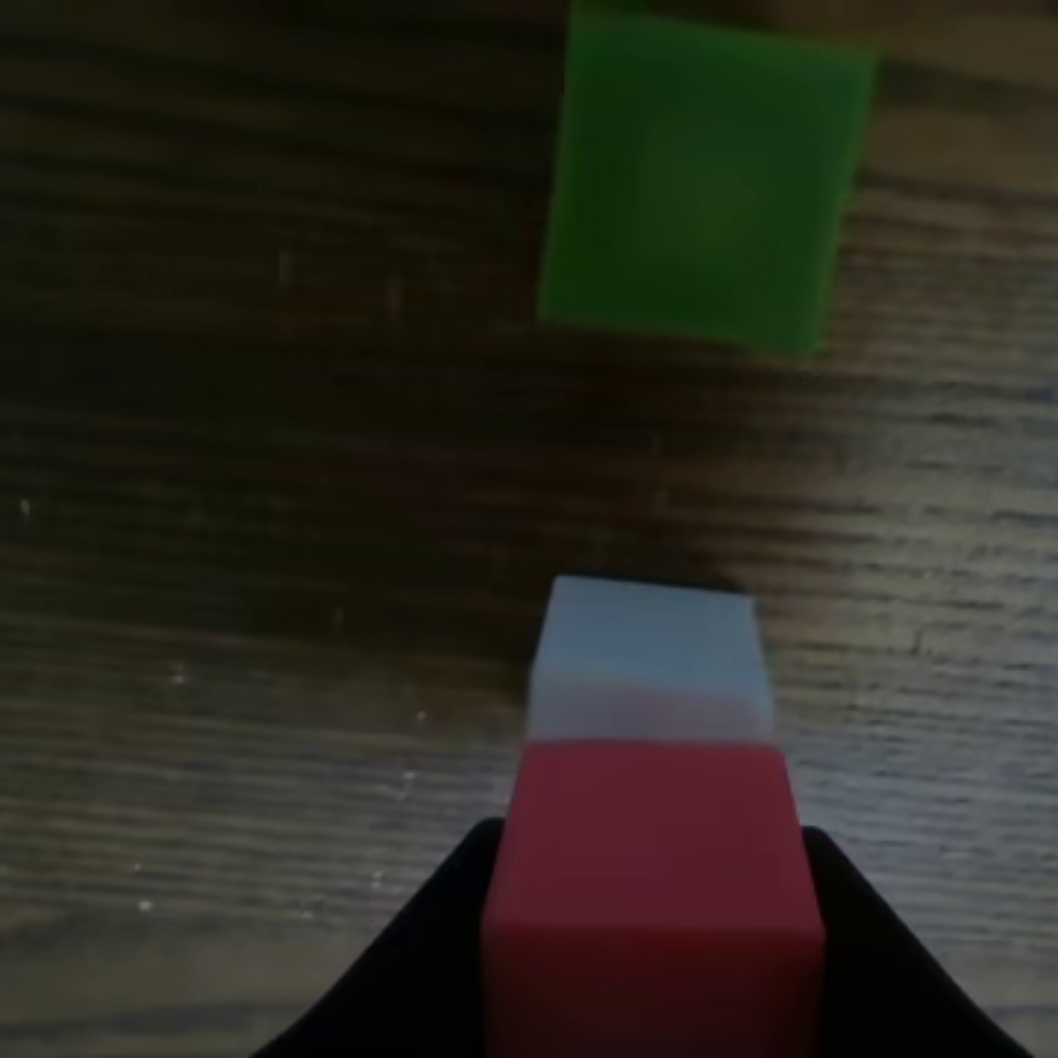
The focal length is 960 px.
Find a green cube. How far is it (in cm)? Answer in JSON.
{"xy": [703, 177], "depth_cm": 8.3}
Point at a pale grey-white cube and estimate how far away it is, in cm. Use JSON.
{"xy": [656, 653], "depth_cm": 10.7}
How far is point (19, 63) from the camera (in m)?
0.10
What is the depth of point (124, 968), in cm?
14.8
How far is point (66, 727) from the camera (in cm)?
13.3
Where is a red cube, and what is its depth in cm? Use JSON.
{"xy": [656, 871], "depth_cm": 7.9}
